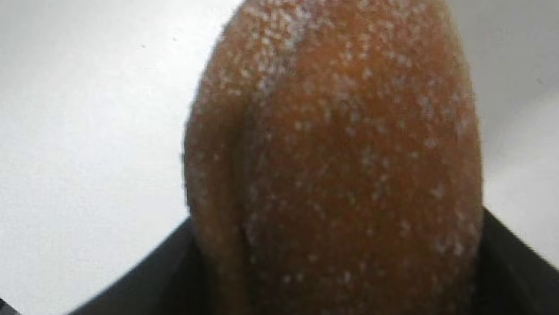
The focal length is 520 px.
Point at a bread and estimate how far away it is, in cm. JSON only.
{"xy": [334, 163], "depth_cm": 8.1}
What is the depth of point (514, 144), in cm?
18.3
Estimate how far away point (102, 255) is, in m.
0.218
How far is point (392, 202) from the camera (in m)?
0.082
